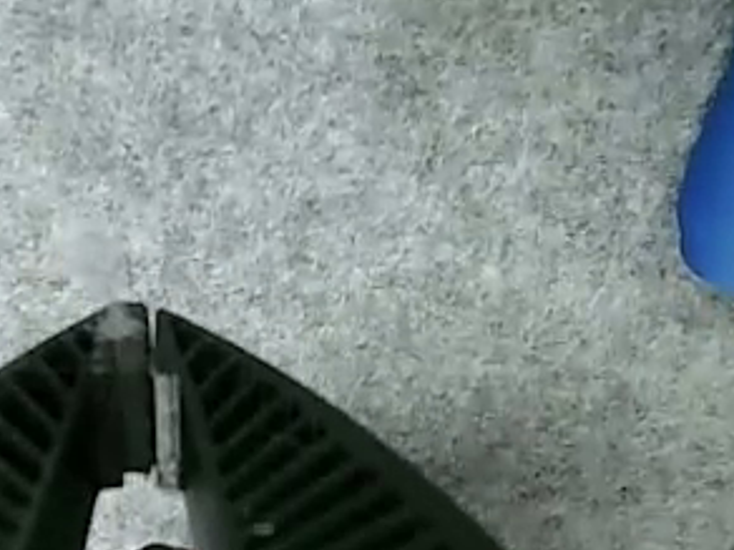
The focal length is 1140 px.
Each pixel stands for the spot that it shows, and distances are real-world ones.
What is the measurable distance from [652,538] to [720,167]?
0.08 meters

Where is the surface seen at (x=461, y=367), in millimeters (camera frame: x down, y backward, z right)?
(16, -214, 17)

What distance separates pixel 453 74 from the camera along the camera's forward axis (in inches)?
7.42

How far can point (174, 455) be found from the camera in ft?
0.40

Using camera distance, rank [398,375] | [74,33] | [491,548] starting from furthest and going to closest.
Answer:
[398,375]
[74,33]
[491,548]

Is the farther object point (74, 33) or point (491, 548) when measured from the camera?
point (74, 33)

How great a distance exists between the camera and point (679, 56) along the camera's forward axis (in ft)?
0.63

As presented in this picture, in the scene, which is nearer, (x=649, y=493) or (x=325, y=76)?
(x=325, y=76)

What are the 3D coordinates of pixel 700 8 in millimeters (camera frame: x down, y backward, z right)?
(-43, -189, 52)

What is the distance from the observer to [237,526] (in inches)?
3.83

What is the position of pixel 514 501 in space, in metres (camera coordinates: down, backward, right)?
(0.042, -0.227, 0.027)

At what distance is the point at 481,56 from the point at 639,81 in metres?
0.03

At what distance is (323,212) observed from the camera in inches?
7.77

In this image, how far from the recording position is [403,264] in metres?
0.20

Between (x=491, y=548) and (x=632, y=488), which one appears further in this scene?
(x=632, y=488)

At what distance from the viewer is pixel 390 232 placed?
0.20m

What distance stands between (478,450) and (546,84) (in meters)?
0.07

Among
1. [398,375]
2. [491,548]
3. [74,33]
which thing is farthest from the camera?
[398,375]

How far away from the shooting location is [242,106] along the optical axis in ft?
0.61

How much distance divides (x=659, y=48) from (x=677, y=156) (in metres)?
0.02

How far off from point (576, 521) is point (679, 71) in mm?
88

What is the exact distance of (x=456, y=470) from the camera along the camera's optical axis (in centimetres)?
22.3

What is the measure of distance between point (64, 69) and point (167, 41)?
0.058ft
